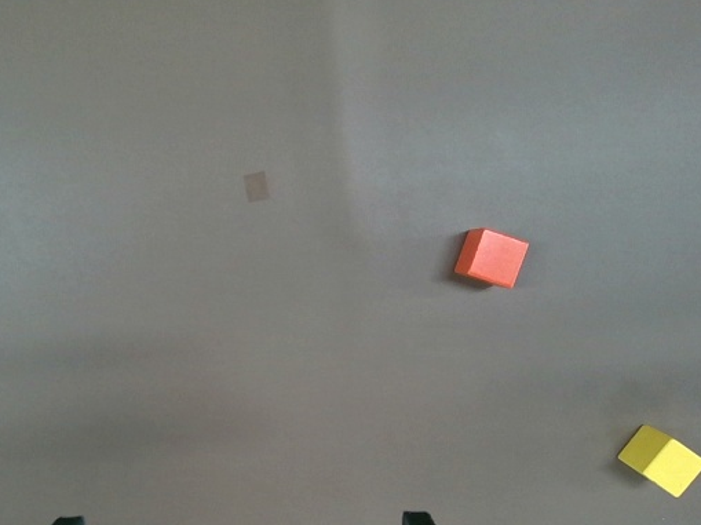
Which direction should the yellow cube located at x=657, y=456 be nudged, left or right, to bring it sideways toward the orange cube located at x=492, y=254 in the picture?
Left
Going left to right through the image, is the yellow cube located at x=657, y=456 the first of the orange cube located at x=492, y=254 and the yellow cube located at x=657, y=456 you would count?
No
